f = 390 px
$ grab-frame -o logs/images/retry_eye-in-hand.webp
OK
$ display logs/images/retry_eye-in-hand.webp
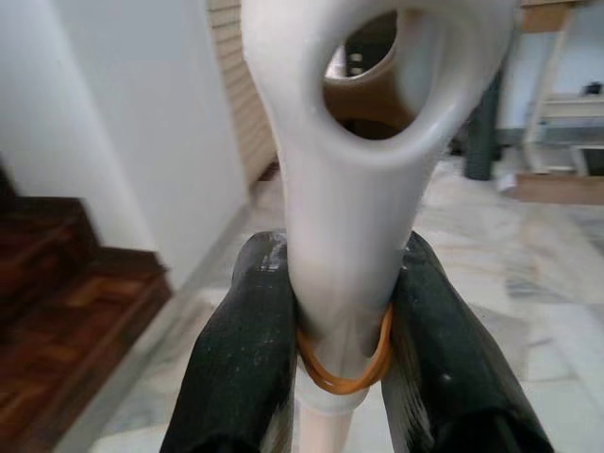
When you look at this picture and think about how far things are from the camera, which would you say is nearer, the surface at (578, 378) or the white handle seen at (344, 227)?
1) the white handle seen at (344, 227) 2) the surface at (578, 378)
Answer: 1
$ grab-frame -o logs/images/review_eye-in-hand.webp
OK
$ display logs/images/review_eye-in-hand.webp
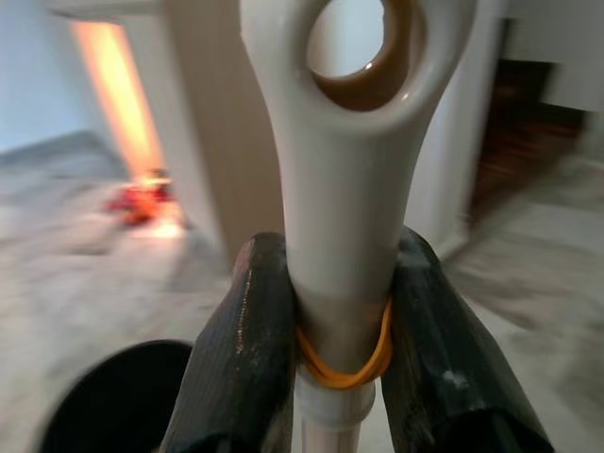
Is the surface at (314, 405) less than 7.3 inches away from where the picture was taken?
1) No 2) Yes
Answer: 2
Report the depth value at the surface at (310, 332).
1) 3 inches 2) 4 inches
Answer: 1
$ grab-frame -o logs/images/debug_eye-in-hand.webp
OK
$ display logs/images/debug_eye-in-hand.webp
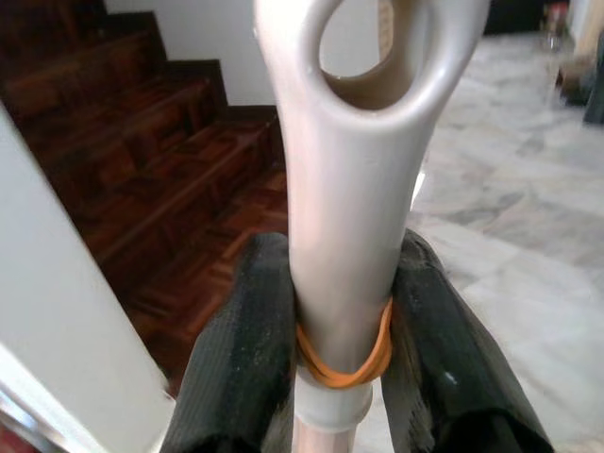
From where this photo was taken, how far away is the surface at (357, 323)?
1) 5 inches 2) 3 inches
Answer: 2
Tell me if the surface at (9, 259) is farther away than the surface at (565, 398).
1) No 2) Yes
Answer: 1
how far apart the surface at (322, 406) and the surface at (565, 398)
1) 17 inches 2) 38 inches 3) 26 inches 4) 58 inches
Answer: 2
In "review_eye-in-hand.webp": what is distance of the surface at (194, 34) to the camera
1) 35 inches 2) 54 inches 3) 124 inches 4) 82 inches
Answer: 1
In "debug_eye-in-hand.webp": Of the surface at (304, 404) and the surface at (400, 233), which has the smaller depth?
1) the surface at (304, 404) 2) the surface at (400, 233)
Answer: 2
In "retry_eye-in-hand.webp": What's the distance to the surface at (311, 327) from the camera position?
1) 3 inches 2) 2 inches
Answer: 1
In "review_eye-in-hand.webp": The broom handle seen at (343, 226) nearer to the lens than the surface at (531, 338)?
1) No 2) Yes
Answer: 2
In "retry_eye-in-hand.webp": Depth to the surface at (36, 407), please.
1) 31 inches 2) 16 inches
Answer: 1
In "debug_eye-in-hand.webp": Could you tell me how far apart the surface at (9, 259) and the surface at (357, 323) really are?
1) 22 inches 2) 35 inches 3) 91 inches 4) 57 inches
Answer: 1
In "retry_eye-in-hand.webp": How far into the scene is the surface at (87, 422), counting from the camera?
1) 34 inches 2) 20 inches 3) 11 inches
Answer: 1
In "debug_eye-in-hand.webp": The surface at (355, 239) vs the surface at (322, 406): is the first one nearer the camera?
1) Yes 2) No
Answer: 1
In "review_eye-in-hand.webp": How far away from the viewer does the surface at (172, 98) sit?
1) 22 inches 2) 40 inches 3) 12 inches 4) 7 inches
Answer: 2
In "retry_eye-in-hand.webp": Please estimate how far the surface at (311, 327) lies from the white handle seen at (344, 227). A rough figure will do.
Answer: 1 inch
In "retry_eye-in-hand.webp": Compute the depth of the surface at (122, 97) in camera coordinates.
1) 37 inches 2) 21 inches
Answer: 1
